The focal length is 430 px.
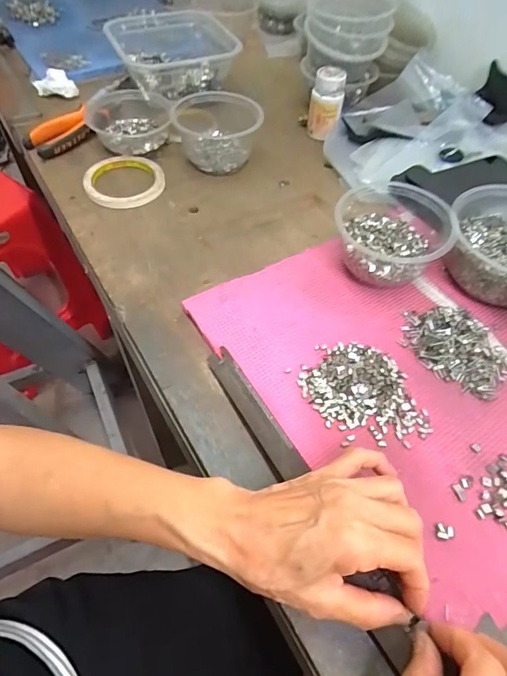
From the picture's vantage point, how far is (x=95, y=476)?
0.283 m

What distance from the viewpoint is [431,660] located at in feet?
0.781

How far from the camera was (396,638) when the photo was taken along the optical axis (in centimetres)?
26.6

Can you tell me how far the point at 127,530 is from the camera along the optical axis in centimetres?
27.2

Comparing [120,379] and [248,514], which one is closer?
[248,514]

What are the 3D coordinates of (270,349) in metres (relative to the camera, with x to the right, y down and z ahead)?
(0.016, 0.011, 0.395)

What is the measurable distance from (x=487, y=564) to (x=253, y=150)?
20.94 inches

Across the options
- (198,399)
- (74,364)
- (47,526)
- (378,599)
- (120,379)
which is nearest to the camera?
(378,599)

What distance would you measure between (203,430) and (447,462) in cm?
19.9

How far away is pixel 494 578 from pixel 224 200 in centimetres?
46.0

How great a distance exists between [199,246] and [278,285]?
0.360 ft

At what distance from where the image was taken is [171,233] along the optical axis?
1.639 feet

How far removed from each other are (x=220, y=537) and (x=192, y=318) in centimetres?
21.5

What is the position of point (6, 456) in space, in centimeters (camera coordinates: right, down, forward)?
(-16.6, 8.0, 28.8)

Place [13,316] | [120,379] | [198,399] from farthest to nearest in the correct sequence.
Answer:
1. [120,379]
2. [13,316]
3. [198,399]

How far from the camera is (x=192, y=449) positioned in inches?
13.89

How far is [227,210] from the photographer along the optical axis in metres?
0.521

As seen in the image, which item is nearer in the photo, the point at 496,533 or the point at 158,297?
the point at 496,533

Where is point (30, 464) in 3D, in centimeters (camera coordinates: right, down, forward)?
(-14.9, 8.4, 28.7)

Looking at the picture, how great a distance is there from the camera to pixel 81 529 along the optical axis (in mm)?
285

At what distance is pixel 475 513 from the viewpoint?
1.040ft

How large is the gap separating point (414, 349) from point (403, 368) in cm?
2.5

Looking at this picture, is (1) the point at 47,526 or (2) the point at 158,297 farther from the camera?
(2) the point at 158,297
